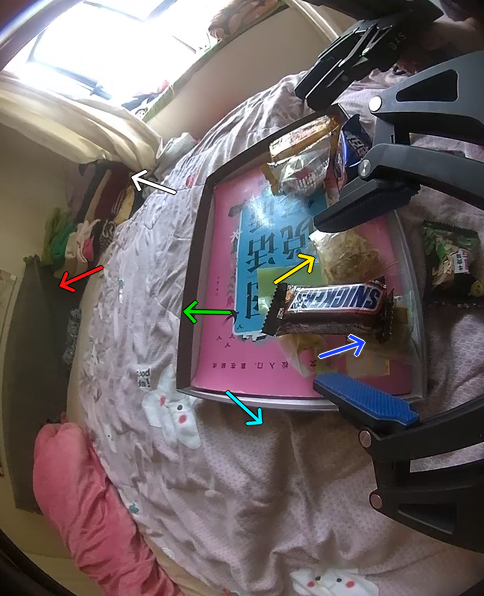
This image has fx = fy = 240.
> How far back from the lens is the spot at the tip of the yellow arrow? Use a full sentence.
The distance between the lens and the spot at the tip of the yellow arrow is 19.8 cm.
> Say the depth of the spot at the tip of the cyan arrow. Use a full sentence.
The photo places the spot at the tip of the cyan arrow at a depth of 17.5 cm.
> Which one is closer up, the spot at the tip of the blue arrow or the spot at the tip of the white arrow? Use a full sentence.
In the comparison between the spot at the tip of the blue arrow and the spot at the tip of the white arrow, the closer to the camera is the spot at the tip of the blue arrow.
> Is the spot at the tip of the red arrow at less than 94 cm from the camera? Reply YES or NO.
NO
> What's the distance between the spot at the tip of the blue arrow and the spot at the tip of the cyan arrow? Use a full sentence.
As the crow flies, the spot at the tip of the blue arrow to the spot at the tip of the cyan arrow is 10.7 cm.
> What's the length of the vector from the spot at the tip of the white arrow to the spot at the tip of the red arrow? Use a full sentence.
The vector from the spot at the tip of the white arrow to the spot at the tip of the red arrow has a length of 103.4 cm.
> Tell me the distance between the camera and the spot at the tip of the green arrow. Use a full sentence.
The camera is separated from the spot at the tip of the green arrow by 26.9 cm.
